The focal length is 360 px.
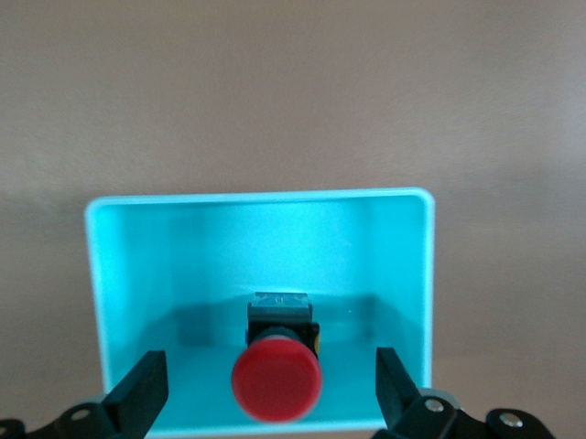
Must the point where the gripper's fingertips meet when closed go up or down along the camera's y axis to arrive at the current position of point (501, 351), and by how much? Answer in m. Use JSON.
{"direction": "down", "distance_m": 0.023}

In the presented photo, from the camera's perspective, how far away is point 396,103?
211 mm

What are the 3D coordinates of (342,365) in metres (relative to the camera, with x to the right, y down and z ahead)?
(0.027, 0.083, 0.206)

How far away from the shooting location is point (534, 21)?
0.207m

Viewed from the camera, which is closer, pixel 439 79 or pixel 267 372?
pixel 267 372

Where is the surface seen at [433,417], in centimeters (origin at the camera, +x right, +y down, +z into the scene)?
(3.9, 5.5, 9.9)

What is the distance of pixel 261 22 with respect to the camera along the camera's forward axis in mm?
203

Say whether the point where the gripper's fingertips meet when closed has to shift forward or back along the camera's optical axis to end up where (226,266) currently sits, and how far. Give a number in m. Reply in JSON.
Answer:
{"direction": "forward", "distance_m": 0.057}

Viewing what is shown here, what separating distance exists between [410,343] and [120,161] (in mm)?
190

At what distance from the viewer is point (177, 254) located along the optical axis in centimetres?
21.8

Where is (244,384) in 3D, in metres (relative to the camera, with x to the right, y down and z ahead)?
(-0.021, 0.067, 0.146)

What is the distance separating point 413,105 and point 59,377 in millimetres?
281

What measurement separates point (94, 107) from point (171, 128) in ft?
0.152

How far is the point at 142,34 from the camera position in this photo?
0.664ft

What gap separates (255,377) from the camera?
14.5 cm

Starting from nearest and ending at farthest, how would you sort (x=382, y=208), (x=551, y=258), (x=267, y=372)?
1. (x=267, y=372)
2. (x=382, y=208)
3. (x=551, y=258)

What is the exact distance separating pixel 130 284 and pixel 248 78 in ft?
0.431

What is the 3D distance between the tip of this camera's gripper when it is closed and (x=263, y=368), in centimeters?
2.0

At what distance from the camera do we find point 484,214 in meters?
0.221

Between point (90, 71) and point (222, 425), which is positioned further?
point (90, 71)

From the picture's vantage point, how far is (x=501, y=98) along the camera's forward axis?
8.36 inches

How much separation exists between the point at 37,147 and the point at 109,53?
71 mm

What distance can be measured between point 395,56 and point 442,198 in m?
0.090

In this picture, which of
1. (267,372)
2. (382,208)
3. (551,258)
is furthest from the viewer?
(551,258)

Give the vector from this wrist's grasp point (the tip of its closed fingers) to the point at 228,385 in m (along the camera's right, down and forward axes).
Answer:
(-0.026, 0.025, 0.026)

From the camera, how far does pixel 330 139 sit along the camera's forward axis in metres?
0.212

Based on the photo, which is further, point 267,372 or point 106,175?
point 106,175
